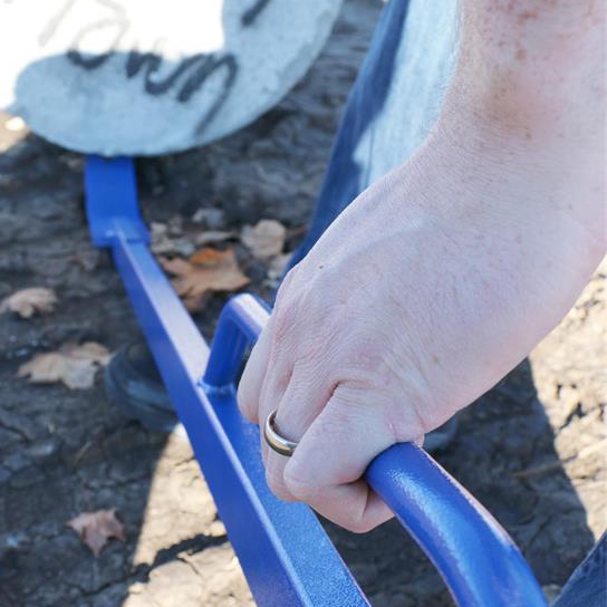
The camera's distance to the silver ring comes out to 54.2 cm.
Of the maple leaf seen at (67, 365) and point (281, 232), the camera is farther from point (281, 232).
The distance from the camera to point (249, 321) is 71.2 cm.
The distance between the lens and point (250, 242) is 140.6 cm.
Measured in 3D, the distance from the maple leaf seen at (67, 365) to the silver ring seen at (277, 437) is 65.2 cm.
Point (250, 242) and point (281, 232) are 4.0 cm apart.
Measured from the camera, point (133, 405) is 107.1 cm away.
